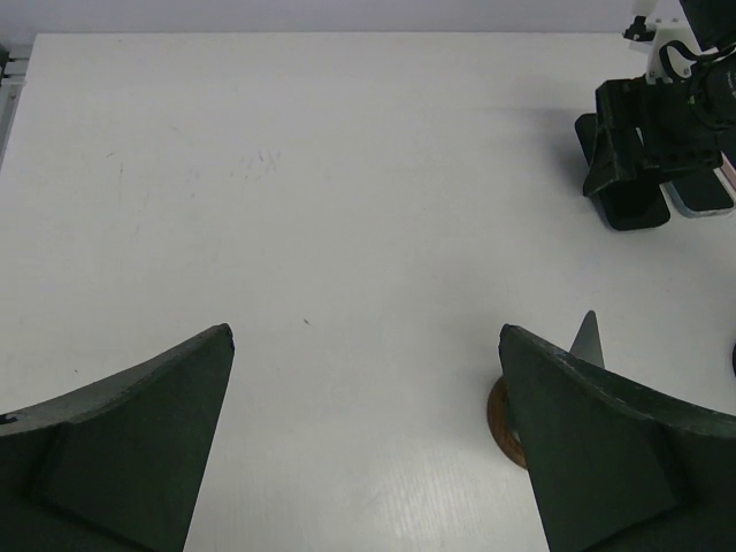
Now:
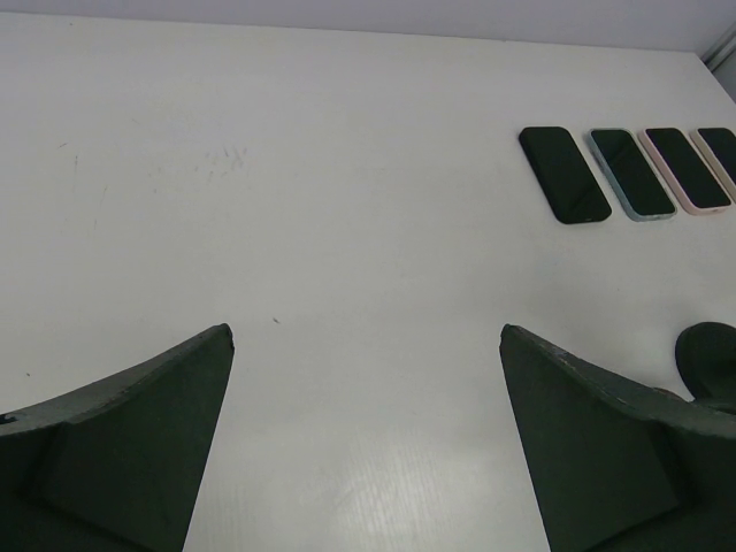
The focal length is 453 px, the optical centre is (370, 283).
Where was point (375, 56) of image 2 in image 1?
[409, 56]
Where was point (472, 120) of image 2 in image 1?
[509, 116]
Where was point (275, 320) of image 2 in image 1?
[305, 321]
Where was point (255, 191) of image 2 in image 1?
[288, 194]
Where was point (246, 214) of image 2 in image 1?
[279, 217]
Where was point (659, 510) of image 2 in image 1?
on the gripper
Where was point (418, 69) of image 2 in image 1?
[453, 67]
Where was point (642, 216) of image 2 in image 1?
[695, 212]
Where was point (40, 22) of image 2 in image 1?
[93, 41]
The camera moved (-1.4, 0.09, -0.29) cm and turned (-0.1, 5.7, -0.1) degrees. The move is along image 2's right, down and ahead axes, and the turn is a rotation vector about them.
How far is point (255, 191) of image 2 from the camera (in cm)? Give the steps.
In image 1: (288, 194)
Lens distortion: small
Corrected for the turn = (288, 194) rotated by (0.1, -5.7, 0.1) degrees = (241, 191)
Disparity in x = 241 - 255 = -14 px
Pixels from centre = 241 - 370 = -129 px
Depth = (focal length · move right - pixels from centre · move ahead) / disparity = (453 · (-1.4) - (-129) · (-0.29)) / (-14) = (-634.2 - 37.41) / (-14) = -671.61 / (-14) = 48.0 cm
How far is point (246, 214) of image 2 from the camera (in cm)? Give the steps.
In image 1: (279, 217)
Lens distortion: small
Corrected for the turn = (279, 217) rotated by (0.1, -5.7, 0.1) degrees = (231, 214)
Disparity in x = 231 - 246 = -15 px
Pixels from centre = 231 - 370 = -139 px
Depth = (focal length · move right - pixels from centre · move ahead) / disparity = (453 · (-1.4) - (-139) · (-0.29)) / (-15) = (-634.2 - 40.31) / (-15) = -674.51 / (-15) = 45.0 cm
